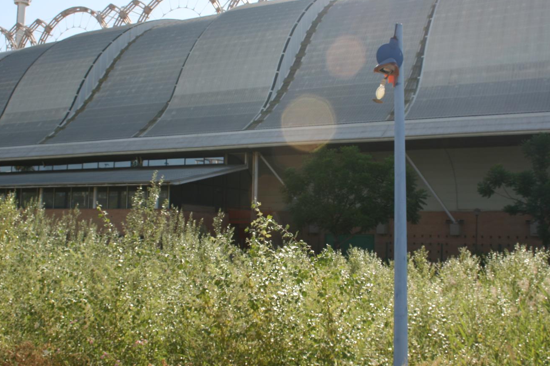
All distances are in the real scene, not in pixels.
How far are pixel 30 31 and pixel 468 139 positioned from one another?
57.1 meters

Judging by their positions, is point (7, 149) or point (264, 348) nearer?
point (264, 348)

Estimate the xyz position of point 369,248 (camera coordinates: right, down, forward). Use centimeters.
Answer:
(541, 375, 3578)

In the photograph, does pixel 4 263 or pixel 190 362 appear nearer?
pixel 190 362

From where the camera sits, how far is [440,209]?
33728mm

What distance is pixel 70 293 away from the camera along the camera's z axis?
10061 millimetres

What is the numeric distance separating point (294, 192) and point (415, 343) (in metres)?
22.7

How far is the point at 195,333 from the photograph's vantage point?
8.99 metres

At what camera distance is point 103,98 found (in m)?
47.6

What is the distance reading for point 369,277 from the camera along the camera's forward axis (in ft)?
33.4

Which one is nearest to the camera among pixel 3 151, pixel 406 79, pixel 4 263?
pixel 4 263

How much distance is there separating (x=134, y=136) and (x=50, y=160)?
7.13 meters

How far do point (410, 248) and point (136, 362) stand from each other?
1011 inches

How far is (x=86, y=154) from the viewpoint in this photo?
40.3 m

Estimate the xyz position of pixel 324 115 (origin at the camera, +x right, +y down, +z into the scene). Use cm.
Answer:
(290, -393, 3647)

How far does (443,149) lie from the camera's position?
3387cm

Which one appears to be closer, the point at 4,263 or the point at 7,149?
the point at 4,263

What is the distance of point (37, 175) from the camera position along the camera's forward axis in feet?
139

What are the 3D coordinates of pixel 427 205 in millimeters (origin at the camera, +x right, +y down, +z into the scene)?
(8308, 1234, 33985)

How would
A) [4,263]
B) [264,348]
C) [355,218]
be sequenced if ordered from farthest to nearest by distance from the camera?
[355,218] > [4,263] > [264,348]

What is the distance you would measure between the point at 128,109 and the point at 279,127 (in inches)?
548

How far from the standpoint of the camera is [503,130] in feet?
96.4

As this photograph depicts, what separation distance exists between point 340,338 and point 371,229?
947 inches
